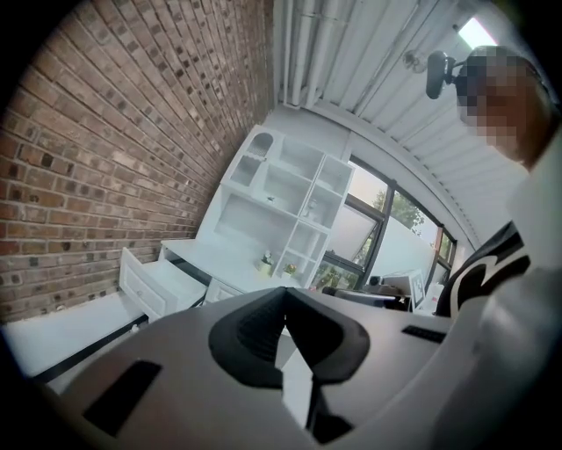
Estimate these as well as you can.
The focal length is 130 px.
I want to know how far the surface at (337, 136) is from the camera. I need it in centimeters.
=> 144.6
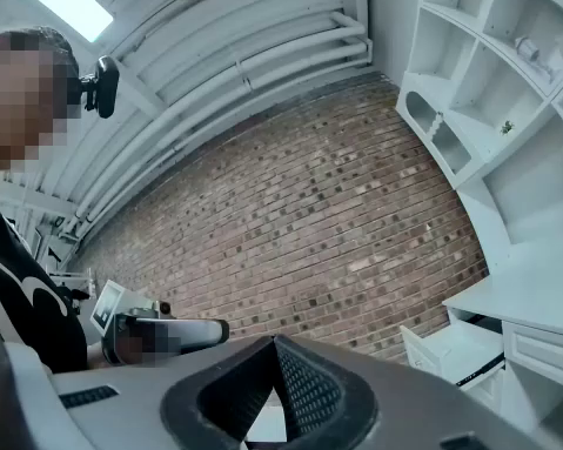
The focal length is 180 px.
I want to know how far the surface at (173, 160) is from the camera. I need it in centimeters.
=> 155.5
